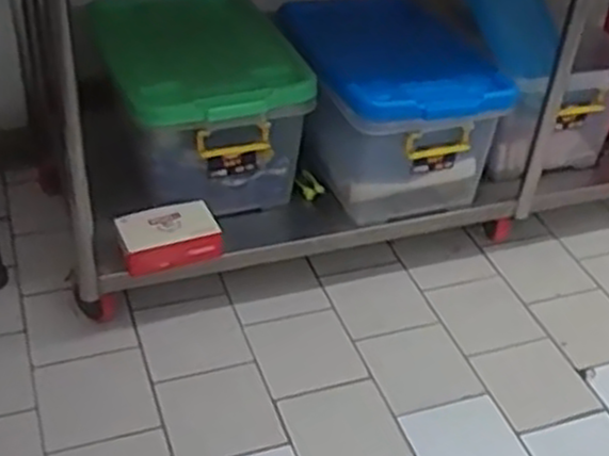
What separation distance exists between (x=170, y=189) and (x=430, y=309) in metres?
0.594

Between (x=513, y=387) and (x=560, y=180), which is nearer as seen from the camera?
(x=513, y=387)

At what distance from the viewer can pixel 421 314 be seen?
175.9 cm

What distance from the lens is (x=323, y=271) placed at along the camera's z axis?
72.01 inches

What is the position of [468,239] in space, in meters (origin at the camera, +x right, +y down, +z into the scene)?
(0.378, 0.026, 1.927)

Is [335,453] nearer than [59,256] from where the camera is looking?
Yes

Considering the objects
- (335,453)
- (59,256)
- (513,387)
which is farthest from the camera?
(59,256)

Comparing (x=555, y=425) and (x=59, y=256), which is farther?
(x=59, y=256)

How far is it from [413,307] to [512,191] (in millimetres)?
331

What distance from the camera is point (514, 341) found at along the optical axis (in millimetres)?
1726

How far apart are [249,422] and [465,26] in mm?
976

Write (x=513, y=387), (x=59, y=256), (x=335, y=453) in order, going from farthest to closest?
1. (x=59, y=256)
2. (x=513, y=387)
3. (x=335, y=453)

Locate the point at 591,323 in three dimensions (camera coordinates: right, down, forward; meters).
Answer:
(0.607, 0.202, 1.762)

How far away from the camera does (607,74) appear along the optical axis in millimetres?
1735

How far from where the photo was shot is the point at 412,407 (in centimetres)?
155.9

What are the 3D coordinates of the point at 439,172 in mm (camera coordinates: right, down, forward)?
(274, -113, 1695)

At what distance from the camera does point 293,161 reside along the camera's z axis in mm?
1700

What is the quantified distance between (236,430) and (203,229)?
37.4cm

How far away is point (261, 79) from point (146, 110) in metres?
0.222

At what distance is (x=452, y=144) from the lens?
160.1 centimetres

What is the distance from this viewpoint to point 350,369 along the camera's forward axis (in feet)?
5.313

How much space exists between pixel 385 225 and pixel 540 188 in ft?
1.349

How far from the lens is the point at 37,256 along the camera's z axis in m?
1.811
